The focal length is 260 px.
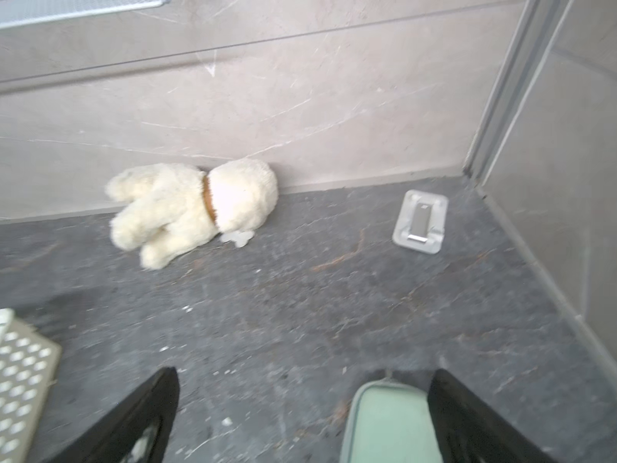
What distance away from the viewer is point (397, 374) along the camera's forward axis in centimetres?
28.2

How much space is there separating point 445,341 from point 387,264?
114mm

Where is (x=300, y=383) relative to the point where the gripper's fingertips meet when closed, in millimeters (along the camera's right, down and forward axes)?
(-11, 106, 191)

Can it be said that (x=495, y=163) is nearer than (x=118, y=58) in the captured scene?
No

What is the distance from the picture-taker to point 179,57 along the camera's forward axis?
37.3 centimetres

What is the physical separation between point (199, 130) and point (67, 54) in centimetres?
18.7

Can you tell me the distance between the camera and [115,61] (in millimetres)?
376

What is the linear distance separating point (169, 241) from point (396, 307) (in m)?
0.341

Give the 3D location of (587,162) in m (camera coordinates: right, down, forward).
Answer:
(0.346, -0.080, 0.315)

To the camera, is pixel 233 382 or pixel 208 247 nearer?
pixel 233 382

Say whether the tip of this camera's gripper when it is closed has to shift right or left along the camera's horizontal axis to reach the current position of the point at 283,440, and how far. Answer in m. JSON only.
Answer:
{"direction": "left", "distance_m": 0.026}

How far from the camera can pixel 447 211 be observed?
0.427 m

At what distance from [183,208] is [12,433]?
267 mm

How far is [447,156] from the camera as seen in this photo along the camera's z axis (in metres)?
0.493

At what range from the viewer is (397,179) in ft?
1.629

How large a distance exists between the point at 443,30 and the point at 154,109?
0.450 m

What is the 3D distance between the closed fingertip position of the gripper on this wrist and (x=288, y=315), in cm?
25.1

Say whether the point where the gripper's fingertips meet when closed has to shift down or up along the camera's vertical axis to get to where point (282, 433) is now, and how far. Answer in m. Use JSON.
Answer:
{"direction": "down", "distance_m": 0.138}

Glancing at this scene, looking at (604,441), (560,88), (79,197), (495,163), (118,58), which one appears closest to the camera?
(604,441)

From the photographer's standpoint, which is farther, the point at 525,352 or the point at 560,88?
the point at 560,88

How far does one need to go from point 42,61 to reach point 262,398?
0.523 metres

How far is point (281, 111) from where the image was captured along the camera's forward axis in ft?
1.397

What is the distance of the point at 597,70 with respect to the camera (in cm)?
29.5

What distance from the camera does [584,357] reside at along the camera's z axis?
274mm

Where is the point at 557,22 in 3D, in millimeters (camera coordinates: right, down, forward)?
(325, -254, 333)

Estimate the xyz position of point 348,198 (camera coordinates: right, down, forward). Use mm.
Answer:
(73, -56, 471)

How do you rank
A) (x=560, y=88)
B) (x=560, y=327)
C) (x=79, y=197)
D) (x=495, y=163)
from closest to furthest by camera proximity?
(x=560, y=327) < (x=560, y=88) < (x=495, y=163) < (x=79, y=197)
